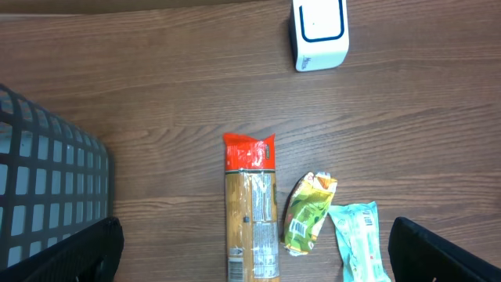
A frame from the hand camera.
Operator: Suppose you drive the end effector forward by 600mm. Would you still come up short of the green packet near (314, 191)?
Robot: nope
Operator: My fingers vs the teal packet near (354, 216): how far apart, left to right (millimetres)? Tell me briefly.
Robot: For the teal packet near (354, 216): 169mm right.
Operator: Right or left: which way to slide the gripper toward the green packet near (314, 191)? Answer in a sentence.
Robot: Pretty sure it's right.
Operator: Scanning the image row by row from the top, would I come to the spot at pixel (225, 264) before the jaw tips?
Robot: Nope.
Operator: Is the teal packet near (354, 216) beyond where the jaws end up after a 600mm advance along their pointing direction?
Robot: nope
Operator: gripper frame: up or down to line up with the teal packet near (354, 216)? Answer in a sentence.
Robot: You'd move down.
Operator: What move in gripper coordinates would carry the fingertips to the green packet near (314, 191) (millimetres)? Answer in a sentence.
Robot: Move 100mm right, 178mm down and 259mm forward.
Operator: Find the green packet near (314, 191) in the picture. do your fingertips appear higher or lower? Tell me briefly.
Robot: The fingertips are lower in the picture.
